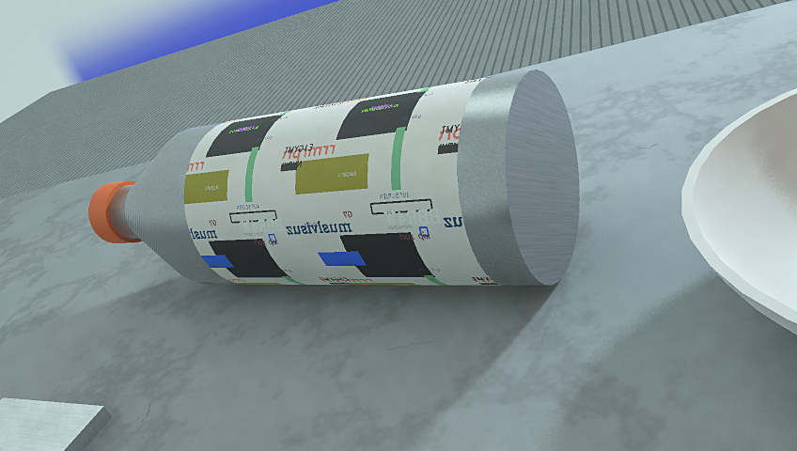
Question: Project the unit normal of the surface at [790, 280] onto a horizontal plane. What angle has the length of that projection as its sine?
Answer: 34°.

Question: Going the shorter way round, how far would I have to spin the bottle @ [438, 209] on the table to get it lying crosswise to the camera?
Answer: 26°.

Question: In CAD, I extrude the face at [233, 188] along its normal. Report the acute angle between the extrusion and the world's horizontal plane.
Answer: 40°.

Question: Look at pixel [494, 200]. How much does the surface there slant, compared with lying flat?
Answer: 70°.

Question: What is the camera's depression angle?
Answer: 28°.

